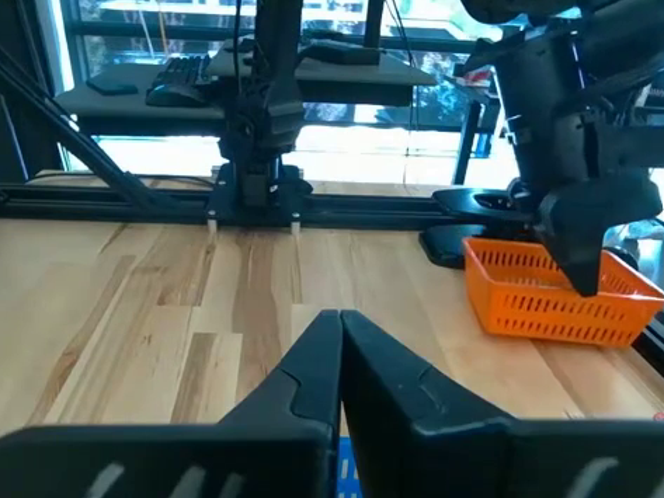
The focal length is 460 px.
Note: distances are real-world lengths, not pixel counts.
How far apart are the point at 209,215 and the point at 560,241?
15.22 inches

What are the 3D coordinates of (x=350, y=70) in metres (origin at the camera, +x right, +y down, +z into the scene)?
(0.037, -0.383, 0.980)

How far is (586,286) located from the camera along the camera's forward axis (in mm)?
402

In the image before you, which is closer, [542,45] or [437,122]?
[542,45]

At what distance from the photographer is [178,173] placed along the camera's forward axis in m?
0.72

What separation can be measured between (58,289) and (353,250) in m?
0.33

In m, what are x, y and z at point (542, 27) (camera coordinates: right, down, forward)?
(0.168, -0.178, 0.376)

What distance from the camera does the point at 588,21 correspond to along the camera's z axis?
1.146 feet

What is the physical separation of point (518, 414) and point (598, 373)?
100mm

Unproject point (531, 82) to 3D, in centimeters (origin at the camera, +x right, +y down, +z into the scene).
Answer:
(16.0, -13.5, 37.8)

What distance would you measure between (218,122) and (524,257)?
0.63m

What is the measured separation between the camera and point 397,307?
1.518ft

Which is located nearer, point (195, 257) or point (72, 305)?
point (72, 305)

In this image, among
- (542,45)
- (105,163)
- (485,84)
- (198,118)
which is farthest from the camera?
(485,84)

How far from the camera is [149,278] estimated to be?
46.6 centimetres

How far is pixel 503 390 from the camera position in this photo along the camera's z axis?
0.37m

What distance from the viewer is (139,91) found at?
0.97 metres

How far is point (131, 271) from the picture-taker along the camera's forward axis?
47.3 cm

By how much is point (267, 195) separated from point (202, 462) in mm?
567

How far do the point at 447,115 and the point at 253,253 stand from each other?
127.36 inches

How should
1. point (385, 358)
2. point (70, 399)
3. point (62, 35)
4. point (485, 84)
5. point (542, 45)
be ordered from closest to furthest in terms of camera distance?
point (385, 358) < point (70, 399) < point (542, 45) < point (485, 84) < point (62, 35)

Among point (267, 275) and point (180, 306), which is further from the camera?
point (267, 275)

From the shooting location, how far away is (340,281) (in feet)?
1.62
